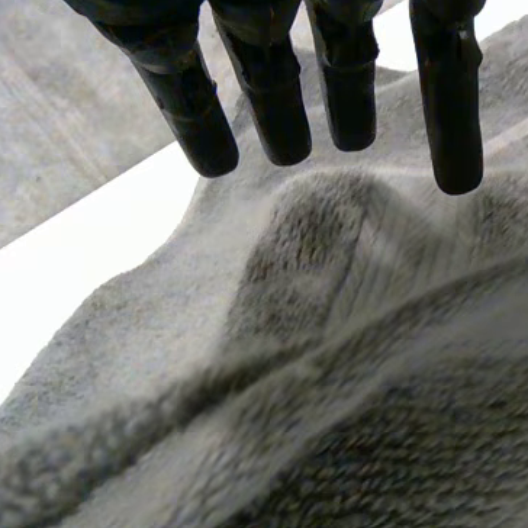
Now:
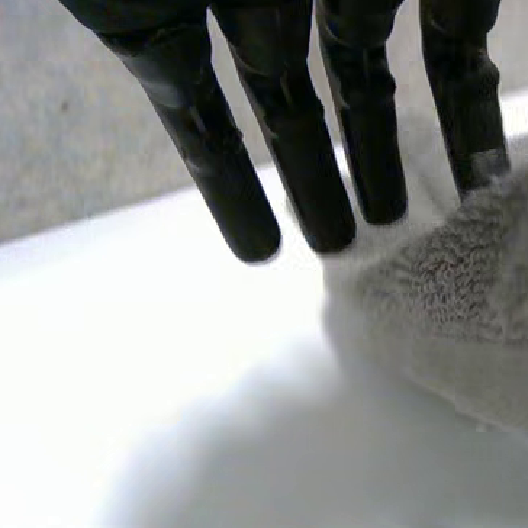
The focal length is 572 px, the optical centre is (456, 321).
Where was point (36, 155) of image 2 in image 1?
out of view
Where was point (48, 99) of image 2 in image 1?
out of view
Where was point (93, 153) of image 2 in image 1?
out of view
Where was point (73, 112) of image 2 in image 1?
out of view
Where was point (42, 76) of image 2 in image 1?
out of view
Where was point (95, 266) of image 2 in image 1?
out of view
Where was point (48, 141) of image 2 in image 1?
out of view
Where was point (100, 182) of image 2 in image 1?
out of view
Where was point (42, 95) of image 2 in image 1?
out of view
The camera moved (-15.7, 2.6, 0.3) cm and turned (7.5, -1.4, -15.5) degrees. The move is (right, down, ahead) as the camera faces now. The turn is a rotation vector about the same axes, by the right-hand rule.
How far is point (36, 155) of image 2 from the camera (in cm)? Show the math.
In image 1: out of view, so can't triangulate
Depth by eye: about 51.5 cm
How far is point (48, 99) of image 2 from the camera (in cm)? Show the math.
In image 1: out of view, so can't triangulate
Depth by eye: about 50.8 cm
